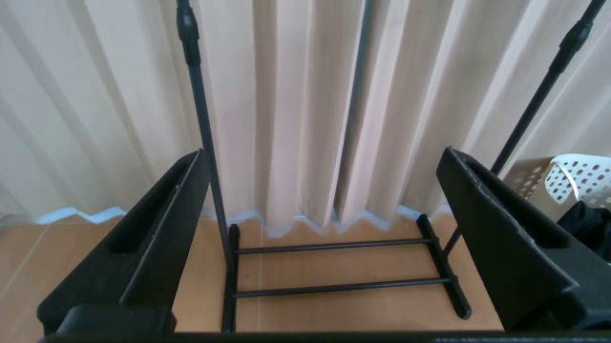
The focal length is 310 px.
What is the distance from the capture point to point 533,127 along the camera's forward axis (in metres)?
1.00

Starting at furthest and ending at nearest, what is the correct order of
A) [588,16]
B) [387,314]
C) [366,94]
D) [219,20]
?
[387,314], [366,94], [219,20], [588,16]

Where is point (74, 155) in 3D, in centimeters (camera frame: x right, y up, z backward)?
(-76.7, 4.6, -104.6)

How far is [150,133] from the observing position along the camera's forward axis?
96.1 centimetres

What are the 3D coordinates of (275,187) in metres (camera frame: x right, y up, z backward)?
(-0.096, -0.060, -1.085)

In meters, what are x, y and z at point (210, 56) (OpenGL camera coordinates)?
(-0.233, 0.285, -0.790)

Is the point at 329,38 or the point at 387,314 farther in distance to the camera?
the point at 387,314

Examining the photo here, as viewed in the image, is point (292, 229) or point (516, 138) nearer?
point (516, 138)

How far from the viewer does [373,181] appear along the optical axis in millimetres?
1178

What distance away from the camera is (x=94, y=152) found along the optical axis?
1019mm

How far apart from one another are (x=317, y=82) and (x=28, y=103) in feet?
2.75

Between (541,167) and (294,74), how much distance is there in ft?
3.29

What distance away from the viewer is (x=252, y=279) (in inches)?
43.08

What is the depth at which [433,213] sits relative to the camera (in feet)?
4.21

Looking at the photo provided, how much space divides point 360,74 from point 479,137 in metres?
0.57

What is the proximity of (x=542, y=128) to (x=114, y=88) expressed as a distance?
1.35 metres

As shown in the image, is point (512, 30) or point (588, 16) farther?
point (512, 30)

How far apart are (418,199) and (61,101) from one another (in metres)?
1.25

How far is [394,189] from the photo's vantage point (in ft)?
3.75

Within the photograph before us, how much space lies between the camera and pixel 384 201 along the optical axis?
120.8 cm

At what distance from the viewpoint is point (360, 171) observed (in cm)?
107.2

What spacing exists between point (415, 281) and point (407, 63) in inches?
28.62

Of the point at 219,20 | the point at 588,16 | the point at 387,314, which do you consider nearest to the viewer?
the point at 588,16
